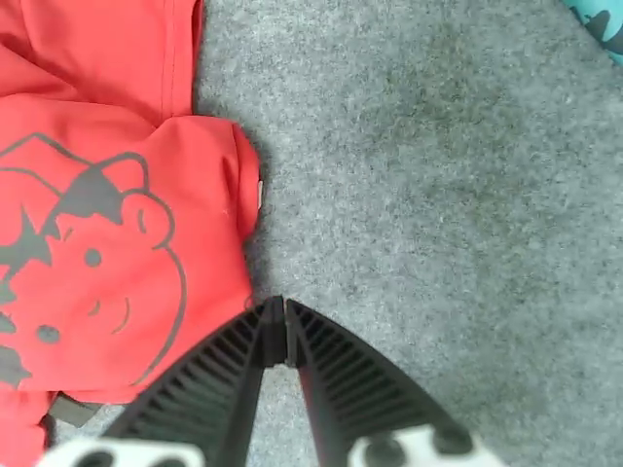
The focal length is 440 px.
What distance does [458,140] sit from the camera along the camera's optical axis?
9.29 inches

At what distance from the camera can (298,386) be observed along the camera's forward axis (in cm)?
25.5

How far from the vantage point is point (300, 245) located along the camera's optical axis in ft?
0.810

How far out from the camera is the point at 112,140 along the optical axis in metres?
0.201

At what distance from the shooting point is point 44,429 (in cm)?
25.9

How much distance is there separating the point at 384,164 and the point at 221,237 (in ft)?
0.318

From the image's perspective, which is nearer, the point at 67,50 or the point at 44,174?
the point at 44,174

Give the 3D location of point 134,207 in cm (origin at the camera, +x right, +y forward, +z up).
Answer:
(-7.8, 19.5, 1.2)

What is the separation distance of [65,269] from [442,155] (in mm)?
196

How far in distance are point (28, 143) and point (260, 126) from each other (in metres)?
0.110

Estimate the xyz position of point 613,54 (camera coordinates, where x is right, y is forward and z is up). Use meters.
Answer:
(0.156, 0.225, 0.092)

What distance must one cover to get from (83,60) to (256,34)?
0.092 m

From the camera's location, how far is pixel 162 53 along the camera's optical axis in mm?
227

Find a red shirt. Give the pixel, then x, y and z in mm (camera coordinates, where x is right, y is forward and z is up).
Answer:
(97,244), at (-95, 198, -5)

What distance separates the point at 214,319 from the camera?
0.214 metres

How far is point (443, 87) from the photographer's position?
0.764 feet

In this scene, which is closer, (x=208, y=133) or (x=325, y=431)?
(x=325, y=431)

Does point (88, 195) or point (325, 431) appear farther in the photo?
point (88, 195)
